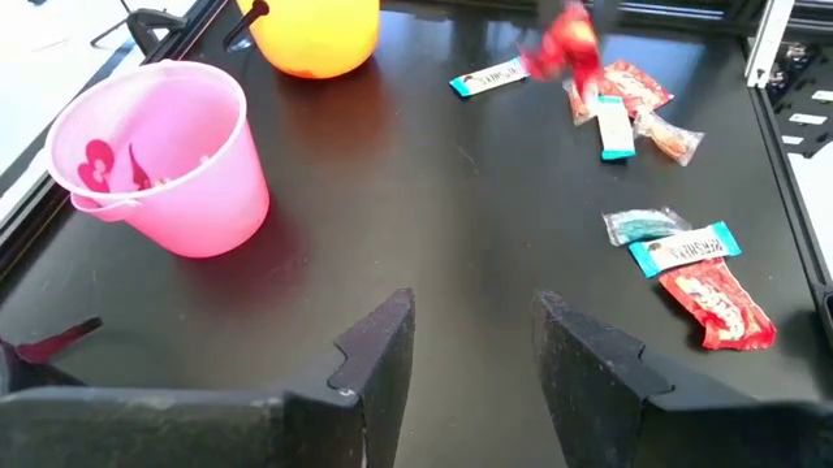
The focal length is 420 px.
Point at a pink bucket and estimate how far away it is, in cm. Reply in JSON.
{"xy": [151, 157], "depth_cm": 39.7}
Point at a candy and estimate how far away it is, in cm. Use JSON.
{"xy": [704, 286], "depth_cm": 35.7}
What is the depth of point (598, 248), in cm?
39.2
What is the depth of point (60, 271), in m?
0.383
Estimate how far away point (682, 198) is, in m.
0.423
